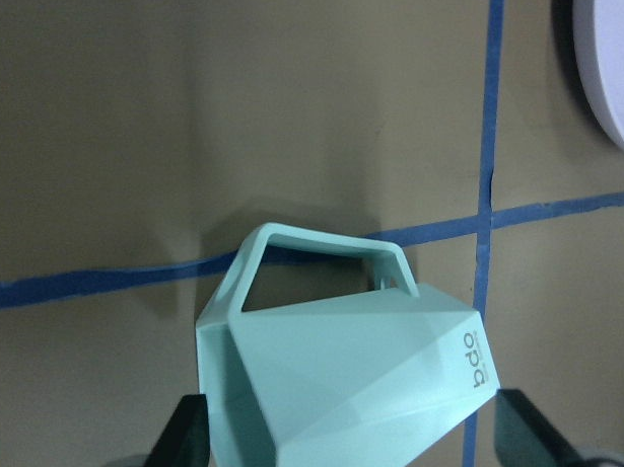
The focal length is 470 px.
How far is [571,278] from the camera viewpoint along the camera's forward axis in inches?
11.94

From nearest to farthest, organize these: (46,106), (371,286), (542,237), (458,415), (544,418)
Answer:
(544,418) → (46,106) → (458,415) → (371,286) → (542,237)

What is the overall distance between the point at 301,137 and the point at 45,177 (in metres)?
0.097

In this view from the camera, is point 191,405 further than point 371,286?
No

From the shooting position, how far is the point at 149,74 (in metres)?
0.167

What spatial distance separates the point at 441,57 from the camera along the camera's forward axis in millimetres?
222

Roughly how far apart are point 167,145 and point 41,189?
0.045 m

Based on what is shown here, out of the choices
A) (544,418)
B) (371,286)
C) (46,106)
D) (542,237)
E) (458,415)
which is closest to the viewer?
(544,418)

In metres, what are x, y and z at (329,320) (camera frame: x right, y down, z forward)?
(0.006, 0.031, 0.167)

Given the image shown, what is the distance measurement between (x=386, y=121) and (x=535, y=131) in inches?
3.93

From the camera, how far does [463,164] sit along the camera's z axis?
0.242 metres

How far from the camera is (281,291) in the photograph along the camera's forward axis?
0.209 m

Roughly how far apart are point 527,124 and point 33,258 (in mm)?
242

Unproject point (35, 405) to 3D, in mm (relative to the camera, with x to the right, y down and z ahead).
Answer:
(-101, 63, 172)

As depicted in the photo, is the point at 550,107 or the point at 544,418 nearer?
the point at 544,418

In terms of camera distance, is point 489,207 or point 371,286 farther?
point 489,207

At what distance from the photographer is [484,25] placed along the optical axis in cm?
22.9

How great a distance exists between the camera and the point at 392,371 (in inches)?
6.37

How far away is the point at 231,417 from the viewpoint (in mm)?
193

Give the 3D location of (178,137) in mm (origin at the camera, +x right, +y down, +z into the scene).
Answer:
(-50, -36, 176)

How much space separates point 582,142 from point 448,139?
0.104 metres

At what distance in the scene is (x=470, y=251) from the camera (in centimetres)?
25.7

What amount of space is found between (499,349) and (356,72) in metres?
0.189
